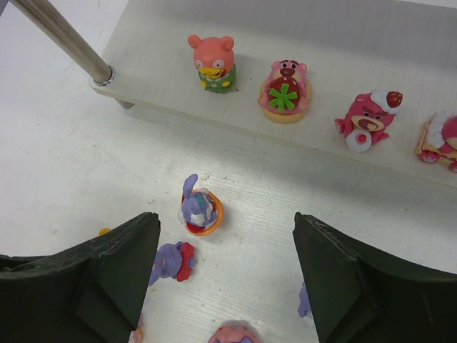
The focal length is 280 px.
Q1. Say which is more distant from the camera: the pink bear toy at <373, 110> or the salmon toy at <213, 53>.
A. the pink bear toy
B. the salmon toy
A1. B. the salmon toy

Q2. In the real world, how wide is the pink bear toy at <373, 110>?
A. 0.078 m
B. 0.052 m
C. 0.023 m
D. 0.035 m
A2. D. 0.035 m

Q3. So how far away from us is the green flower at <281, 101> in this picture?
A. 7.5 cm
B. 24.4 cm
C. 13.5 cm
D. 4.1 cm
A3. B. 24.4 cm

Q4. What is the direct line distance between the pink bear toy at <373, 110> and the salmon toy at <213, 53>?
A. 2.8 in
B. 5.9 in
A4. B. 5.9 in

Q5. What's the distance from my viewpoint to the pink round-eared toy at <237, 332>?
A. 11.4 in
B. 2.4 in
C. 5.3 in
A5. A. 11.4 in

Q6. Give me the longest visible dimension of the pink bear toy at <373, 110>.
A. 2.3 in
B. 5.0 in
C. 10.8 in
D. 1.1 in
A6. A. 2.3 in

